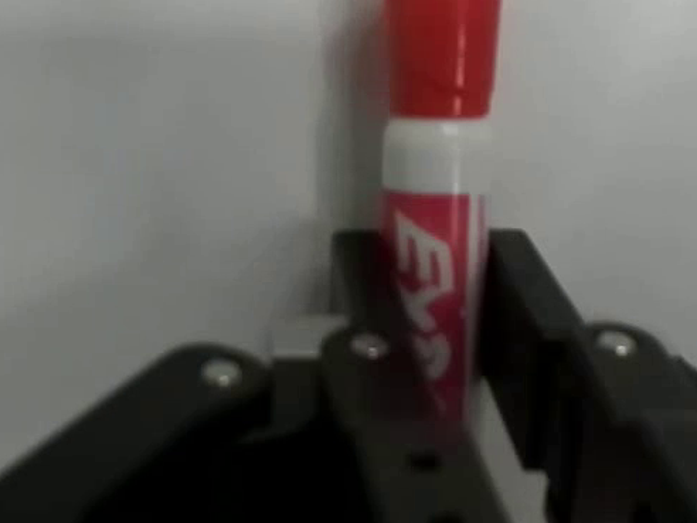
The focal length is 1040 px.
- How far back from the lens is the surface at (309, 321)?
- approx. 15.6cm
- I need to know if the surface at (116, 175) is closer than 38cm to the camera. Answer yes or no.
- yes
- What is the distance between the camera and the surface at (64, 94)?
- approx. 16.9cm
- Tell me how far it is between the surface at (309, 321) and the surface at (13, 357).
- approx. 5.8cm
- What's the camera depth reading for the surface at (462, 53)?
- approx. 15.4cm
- how far away is the surface at (571, 252) from the camera in this shot
- approx. 18.6cm
- is the camera less than 10cm away from the surface at (160, 305)
Answer yes or no.
- no
